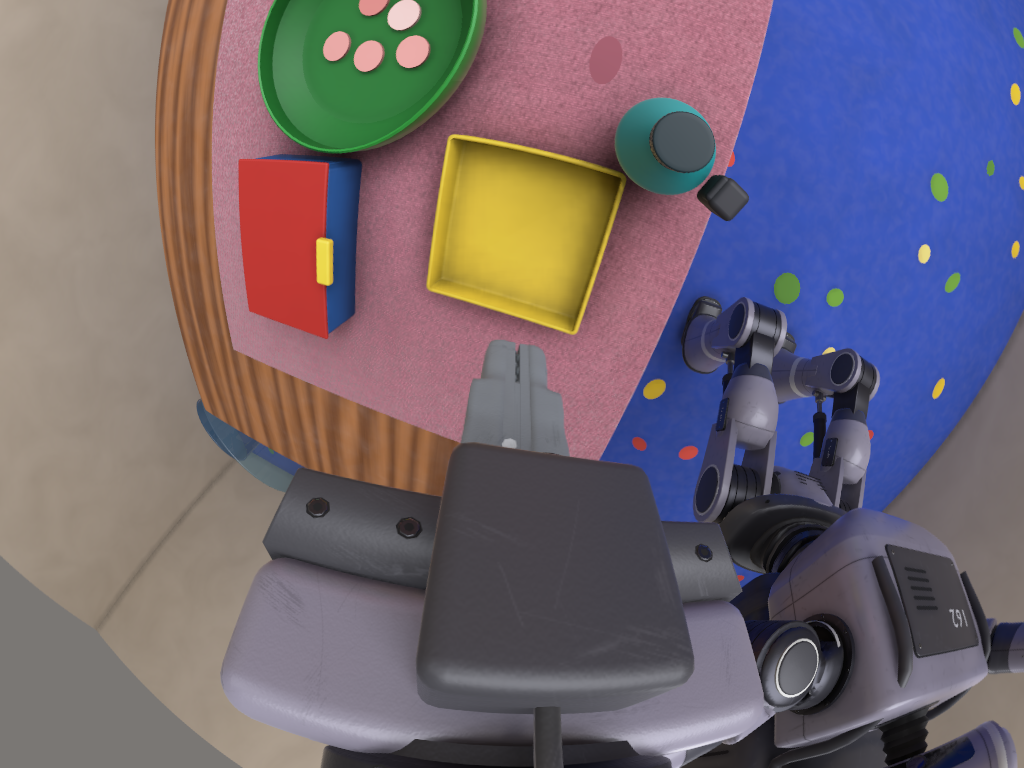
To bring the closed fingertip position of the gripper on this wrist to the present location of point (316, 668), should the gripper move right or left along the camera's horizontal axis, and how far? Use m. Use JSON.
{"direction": "left", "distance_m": 0.027}

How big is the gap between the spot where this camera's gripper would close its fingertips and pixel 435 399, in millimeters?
364

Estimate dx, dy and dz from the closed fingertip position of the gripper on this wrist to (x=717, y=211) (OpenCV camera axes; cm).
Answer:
(13.5, -10.7, 5.3)

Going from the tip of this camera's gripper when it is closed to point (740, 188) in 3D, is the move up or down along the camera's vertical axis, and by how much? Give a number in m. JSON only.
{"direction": "up", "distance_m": 0.121}

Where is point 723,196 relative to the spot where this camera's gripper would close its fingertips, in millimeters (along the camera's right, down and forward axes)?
(136, -115, 45)

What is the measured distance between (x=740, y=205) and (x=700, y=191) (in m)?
0.043

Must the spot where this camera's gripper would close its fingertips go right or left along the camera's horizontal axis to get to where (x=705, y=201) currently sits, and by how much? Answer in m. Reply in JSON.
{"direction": "right", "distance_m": 0.131}

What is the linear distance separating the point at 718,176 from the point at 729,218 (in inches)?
1.17

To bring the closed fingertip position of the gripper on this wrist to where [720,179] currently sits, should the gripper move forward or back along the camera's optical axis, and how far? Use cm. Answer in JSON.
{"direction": "forward", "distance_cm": 4.2}

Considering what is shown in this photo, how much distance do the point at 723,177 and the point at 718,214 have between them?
26 mm

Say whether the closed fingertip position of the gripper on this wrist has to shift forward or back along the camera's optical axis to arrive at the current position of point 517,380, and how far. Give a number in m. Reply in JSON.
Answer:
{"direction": "back", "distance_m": 0.028}

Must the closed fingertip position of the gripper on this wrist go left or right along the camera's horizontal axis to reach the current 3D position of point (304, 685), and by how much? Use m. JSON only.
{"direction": "left", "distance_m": 0.028}

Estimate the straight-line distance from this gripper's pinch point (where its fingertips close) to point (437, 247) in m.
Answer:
0.254

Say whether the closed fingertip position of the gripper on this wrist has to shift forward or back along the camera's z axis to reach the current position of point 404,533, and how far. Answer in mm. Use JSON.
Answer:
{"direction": "back", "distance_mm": 95}

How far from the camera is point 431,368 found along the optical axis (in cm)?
47.9

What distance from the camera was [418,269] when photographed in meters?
0.408

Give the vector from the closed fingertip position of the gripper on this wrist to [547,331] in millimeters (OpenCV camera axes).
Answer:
(38, -51, 252)

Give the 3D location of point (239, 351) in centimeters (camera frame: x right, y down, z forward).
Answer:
(-49.0, -5.8, 57.8)

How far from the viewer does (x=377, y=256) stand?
0.411 m

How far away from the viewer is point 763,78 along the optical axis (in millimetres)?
660
